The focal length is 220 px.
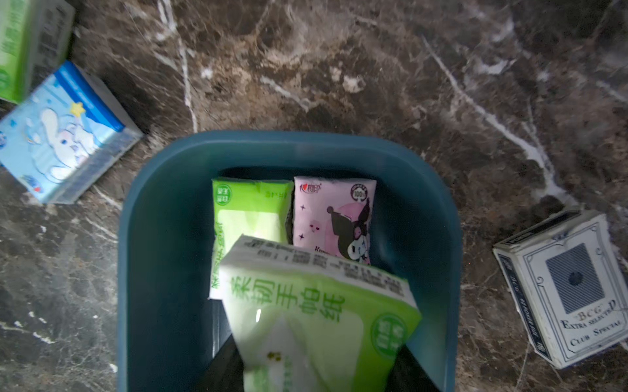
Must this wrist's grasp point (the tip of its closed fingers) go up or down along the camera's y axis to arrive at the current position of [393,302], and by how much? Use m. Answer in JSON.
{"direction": "up", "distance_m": 0.021}

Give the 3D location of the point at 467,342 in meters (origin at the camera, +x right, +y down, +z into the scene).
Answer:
(0.125, 0.105, 0.175)

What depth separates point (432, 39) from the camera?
16.3 cm

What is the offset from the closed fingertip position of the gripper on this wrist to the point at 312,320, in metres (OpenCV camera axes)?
(0.000, -0.014, -0.024)

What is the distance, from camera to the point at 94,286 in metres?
0.17

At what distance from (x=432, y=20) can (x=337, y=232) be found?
16.3 cm

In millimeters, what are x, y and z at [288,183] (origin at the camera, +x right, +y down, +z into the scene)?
(-14, -10, 139)

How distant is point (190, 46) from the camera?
6.44 inches

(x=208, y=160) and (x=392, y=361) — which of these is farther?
(x=208, y=160)

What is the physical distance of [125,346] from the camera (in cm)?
10.8

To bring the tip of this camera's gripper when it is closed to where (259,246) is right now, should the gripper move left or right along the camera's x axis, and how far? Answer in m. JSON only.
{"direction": "left", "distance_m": 0.020}

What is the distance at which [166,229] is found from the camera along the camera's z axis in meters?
0.13

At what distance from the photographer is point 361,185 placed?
0.448 feet

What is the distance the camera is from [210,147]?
107 mm

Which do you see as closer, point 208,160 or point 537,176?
point 208,160

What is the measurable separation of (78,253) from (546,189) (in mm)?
365

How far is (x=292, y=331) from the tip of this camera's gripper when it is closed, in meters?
0.03

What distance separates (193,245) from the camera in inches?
6.00

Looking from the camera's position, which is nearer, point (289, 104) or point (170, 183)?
point (170, 183)

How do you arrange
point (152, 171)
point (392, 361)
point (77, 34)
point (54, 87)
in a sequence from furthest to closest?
point (77, 34), point (54, 87), point (152, 171), point (392, 361)

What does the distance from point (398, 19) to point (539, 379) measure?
0.28 meters

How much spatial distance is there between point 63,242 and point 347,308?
0.23 metres

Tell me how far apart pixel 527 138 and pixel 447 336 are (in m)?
0.16

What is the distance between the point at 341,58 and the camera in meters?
0.16

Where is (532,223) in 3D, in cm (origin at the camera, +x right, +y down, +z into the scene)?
(17.2, 1.7, 17.0)

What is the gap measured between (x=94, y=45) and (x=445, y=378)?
0.30 meters

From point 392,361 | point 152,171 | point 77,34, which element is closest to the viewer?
point 392,361
